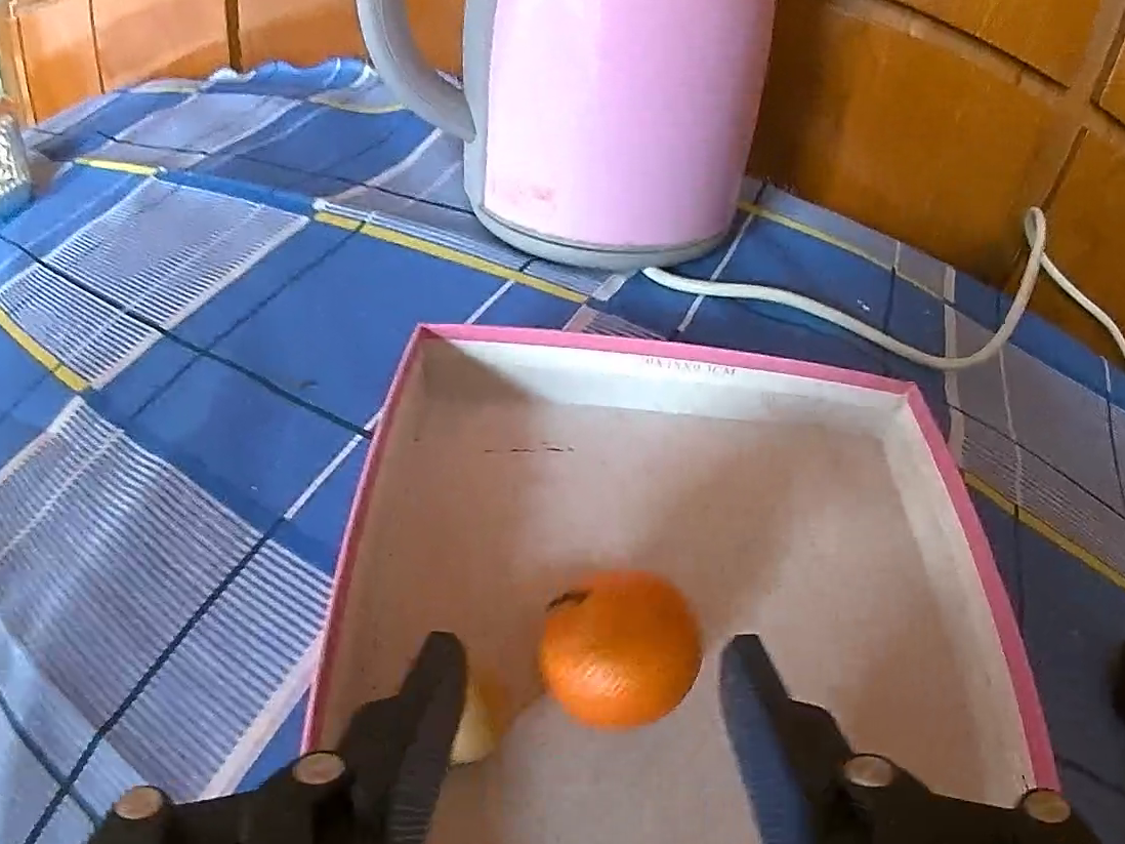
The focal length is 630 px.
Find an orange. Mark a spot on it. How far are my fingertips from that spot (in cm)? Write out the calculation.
Where the fingertips would meet: at (588, 645), depth ≈ 13.1 cm
Orange: at (621, 652), depth ≈ 13.4 cm
Forward = object depth - fingertip depth = 13.4 - 13.1 = 0.3 cm
Right of the fingertips ≈ 0.7 cm
Down from the fingertips ≈ 0.3 cm
Total distance = √(forward² + right² + down²) = √(0.3² + 0.7² + 0.3²) = 0.8 cm
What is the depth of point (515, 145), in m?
0.246
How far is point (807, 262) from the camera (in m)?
0.317
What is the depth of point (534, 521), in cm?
18.8
